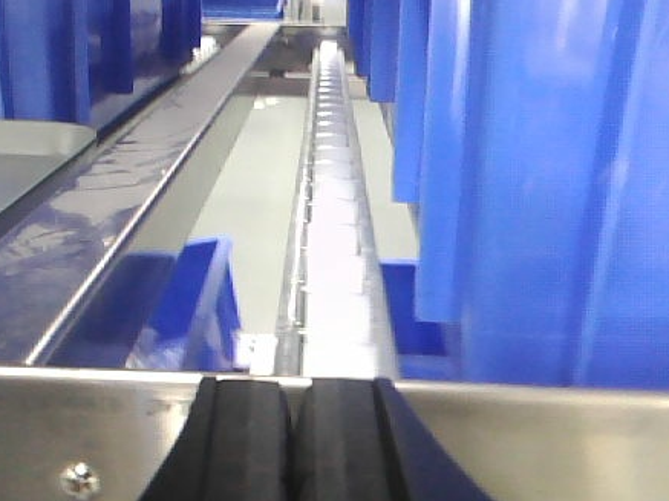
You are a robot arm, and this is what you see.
[INFO] the point at 54,100 depth (from camera): 39.0 cm
[INFO] the point at 438,94 depth (from camera): 24.7 cm
[INFO] the point at 369,252 depth (from camera): 31.8 cm
[INFO] the point at 662,284 depth (from camera): 19.6 cm
[INFO] the point at 605,469 depth (from camera): 18.3 cm
[INFO] the point at 121,118 depth (from camera): 50.2 cm
